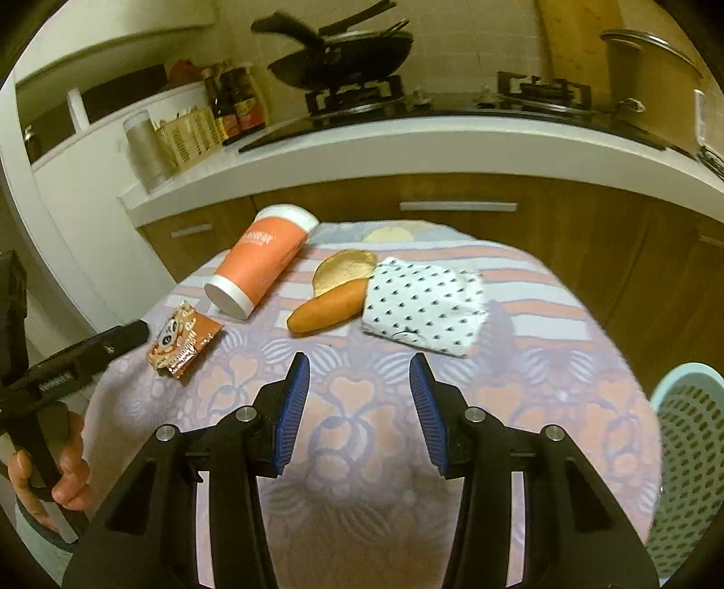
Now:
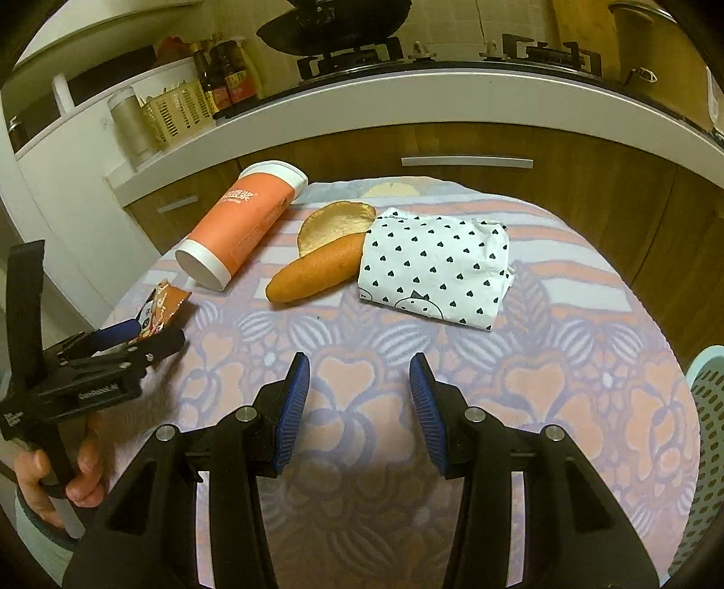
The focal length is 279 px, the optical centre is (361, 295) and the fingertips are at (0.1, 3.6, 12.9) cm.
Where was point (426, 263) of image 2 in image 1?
[416, 305]
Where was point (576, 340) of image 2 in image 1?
[536, 364]
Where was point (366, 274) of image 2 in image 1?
[369, 312]
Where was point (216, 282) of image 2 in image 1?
[241, 312]
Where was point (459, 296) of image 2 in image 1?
[442, 331]
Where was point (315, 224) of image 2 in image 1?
[327, 268]
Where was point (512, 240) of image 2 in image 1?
[488, 283]
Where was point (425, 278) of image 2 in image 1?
[416, 317]
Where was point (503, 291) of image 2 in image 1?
[476, 326]
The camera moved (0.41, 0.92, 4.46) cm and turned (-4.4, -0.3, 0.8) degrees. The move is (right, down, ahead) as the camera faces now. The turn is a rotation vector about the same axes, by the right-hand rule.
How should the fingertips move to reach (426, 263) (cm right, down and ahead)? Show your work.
Same point in image 1: (416, 305)
Lens distortion: small
Without the rotation = (416, 305) rotated by (4.4, 0.3, -0.8) degrees = (418, 283)
Parallax in y = 283 - 263 = 20 px
Pixels from centre = 283 - 295 = -12 px
Depth = (focal length × move down - pixels from centre × move ahead) / parallax = (279 × 0.92 - (-12) × 4.46) / 20 = (256.68 - (-53.52)) / 20 = 310.2 / 20 = 15.5 cm
Right of the camera = (x - centre x) × depth / focal length = (426 - 361) × 15.5 / 279 = 3.6 cm
Down from the camera = (y - centre y) × depth / focal length = (263 - 295) × 15.5 / 279 = -1.8 cm
Offset = (right, down, depth) - fingertips = (3.6, -1.8, 15.5) - (0.1, 3.6, 12.9) = (3.5, -5.4, 2.6) cm
If I closed now, would that point be between the fingertips? no
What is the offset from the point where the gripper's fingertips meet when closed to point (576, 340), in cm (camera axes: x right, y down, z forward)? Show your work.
Same point in image 1: (536, 364)
Lens distortion: too large to triangulate
Estimated depth ≈ 11.6 cm
Right of the camera ≈ 11.5 cm
Down from the camera ≈ 2.4 cm
Offset = (right, down, depth) - fingertips = (11.5, 2.4, 11.6) - (0.1, 3.6, 12.9) = (11.4, -1.2, -1.3) cm
If I closed now, would that point be between the fingertips? no
